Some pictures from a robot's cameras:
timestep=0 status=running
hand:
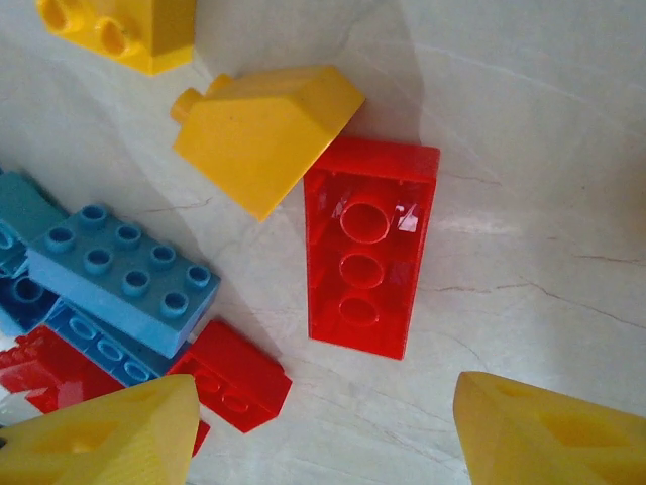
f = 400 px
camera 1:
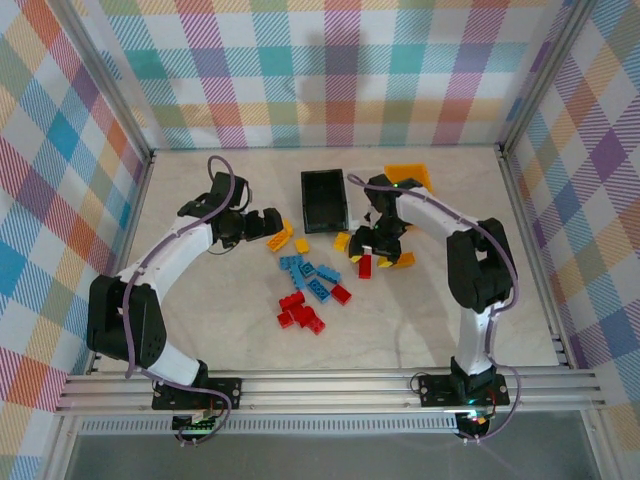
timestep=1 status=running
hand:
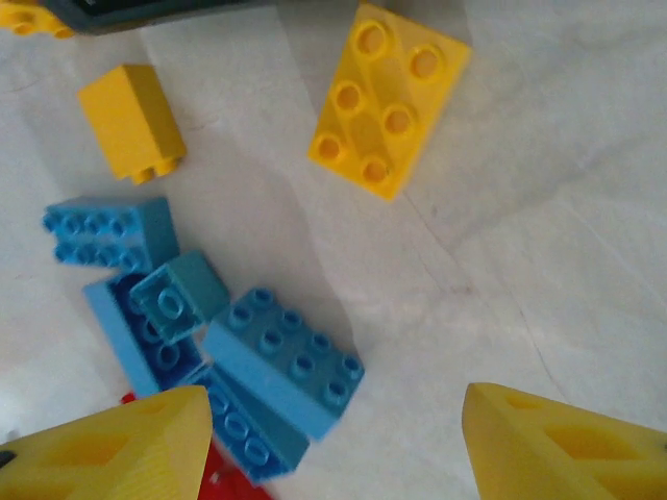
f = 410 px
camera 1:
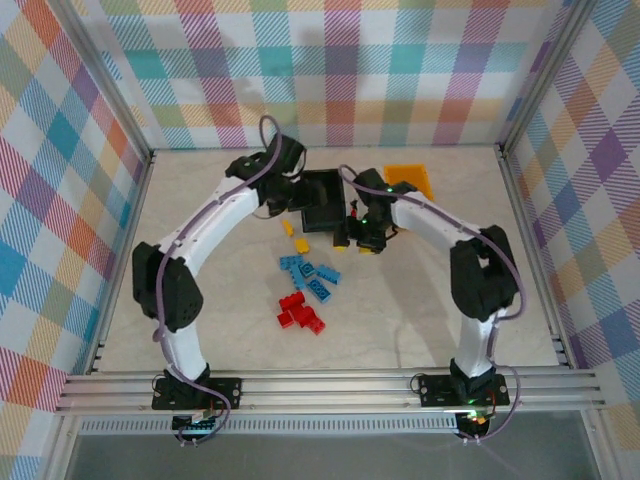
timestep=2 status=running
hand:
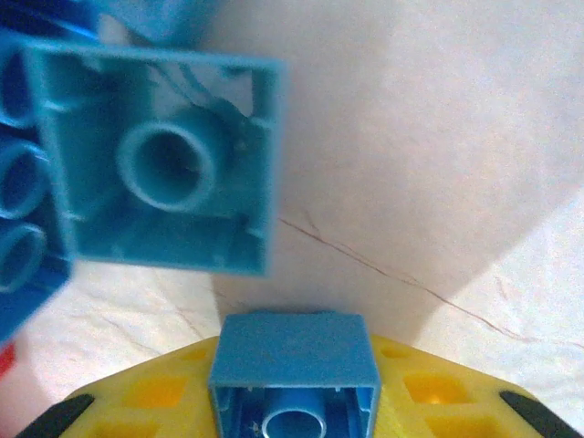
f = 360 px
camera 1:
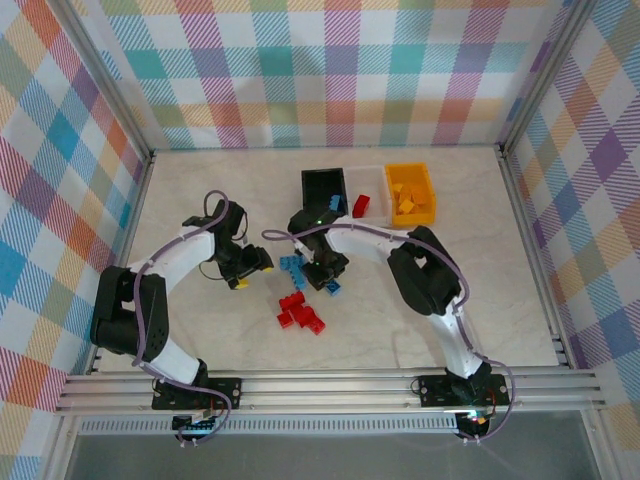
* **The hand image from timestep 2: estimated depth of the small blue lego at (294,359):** 7 centimetres
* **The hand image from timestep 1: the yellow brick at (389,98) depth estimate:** 12 centimetres
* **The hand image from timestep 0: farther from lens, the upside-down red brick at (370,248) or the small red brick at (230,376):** The small red brick
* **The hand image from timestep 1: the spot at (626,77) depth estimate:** 11 centimetres
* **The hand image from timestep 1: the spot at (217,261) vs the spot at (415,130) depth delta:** 8 centimetres
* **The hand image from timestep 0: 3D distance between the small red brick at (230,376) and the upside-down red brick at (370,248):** 10 centimetres
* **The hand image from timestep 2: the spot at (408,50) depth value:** 6 centimetres
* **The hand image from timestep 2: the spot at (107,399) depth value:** 6 centimetres
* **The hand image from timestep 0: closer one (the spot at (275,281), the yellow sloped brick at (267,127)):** The yellow sloped brick at (267,127)
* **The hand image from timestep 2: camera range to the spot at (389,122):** 7 centimetres
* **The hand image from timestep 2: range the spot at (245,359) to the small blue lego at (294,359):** 1 centimetre
